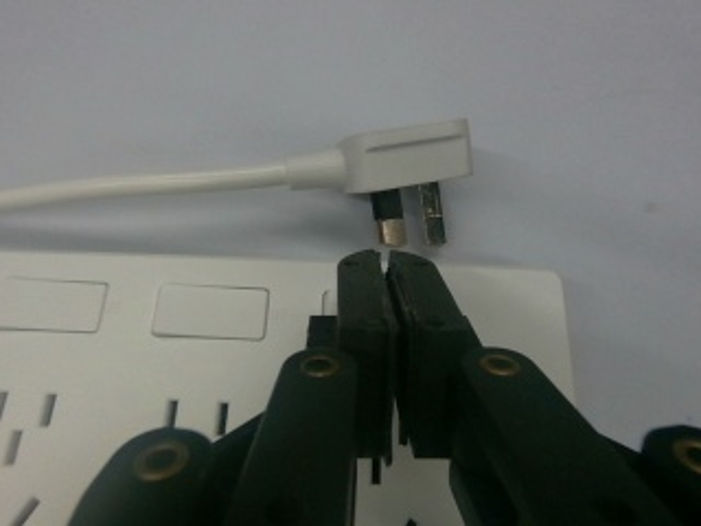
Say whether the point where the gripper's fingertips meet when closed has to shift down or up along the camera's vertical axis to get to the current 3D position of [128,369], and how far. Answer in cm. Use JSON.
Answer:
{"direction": "down", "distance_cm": 2.1}

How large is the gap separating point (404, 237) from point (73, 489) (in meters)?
0.11

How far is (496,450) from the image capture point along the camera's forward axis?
0.06 m

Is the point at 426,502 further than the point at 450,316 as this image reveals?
Yes

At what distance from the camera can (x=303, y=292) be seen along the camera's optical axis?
0.13 meters

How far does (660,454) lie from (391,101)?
0.15 m

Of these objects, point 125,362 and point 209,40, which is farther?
point 209,40

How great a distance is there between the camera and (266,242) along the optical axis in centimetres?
15.9

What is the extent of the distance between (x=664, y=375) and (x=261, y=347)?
0.12 meters

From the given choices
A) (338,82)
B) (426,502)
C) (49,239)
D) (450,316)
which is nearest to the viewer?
(450,316)

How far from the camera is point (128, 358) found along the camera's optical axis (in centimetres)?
12.1

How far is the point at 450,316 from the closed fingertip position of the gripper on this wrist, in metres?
0.04

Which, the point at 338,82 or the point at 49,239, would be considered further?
the point at 338,82

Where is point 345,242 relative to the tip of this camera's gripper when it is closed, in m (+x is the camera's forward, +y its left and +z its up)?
(0.046, 0.008, 0.013)

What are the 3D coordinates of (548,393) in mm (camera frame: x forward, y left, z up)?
(64, -27, -18)

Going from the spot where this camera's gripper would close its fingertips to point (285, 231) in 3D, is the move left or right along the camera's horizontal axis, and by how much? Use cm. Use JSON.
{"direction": "left", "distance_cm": 2.8}

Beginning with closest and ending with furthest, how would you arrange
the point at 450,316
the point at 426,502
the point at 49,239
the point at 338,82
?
the point at 450,316
the point at 426,502
the point at 49,239
the point at 338,82

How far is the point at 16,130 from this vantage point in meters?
0.17

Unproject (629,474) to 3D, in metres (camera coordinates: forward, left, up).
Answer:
(0.052, -0.030, -0.023)

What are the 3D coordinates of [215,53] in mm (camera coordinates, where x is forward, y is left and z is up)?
(187, 53, 83)

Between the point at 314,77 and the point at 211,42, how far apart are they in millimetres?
46

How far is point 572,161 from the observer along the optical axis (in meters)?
0.17

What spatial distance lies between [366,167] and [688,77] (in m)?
0.14

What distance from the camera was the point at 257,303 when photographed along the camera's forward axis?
12.6 centimetres

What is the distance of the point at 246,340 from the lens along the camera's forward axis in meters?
0.12

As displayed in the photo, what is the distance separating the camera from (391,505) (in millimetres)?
109

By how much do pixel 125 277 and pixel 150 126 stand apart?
7.4 cm
